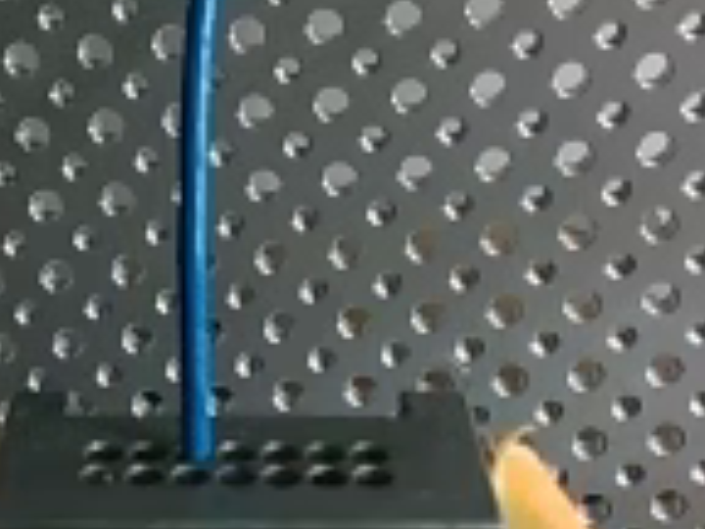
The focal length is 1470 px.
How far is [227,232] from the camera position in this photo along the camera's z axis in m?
0.394

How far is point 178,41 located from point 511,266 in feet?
0.346

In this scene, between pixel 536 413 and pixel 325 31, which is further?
pixel 536 413

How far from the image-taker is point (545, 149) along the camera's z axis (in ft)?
1.261

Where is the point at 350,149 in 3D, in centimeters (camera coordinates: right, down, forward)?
(-0.1, -3.0, 38.5)

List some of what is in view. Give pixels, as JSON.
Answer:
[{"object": "dark grey rectangular connector", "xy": [237, 482]}, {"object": "thin blue cable", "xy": [198, 159]}]

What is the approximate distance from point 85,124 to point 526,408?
5.58 inches

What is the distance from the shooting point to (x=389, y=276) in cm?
39.6

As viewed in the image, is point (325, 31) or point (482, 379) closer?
point (325, 31)

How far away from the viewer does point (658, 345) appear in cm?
40.0

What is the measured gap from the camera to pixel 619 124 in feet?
1.253

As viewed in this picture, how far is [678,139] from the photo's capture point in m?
0.383

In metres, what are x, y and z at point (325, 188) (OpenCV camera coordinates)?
(-0.007, -0.020, 0.389)

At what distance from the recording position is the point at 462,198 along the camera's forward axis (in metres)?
0.389

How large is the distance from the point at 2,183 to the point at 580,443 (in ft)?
0.565

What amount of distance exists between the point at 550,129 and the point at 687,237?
4.6cm

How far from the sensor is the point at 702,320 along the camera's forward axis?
398 millimetres
